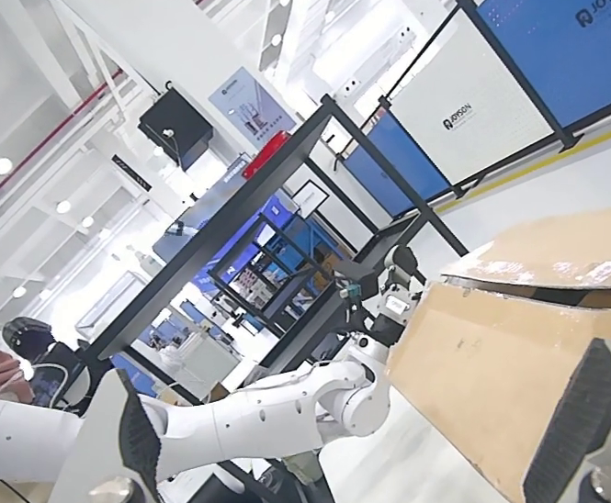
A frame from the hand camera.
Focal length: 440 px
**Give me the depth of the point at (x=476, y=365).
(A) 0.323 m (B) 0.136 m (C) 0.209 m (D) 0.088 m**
A

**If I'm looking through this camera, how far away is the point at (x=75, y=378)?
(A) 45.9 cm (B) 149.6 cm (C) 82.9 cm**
B

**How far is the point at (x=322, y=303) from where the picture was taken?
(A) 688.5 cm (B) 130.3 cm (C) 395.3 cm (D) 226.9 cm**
B

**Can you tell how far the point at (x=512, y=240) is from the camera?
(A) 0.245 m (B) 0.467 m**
B

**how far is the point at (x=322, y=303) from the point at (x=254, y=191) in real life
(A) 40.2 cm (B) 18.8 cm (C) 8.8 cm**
A

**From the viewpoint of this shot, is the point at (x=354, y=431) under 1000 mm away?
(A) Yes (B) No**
A

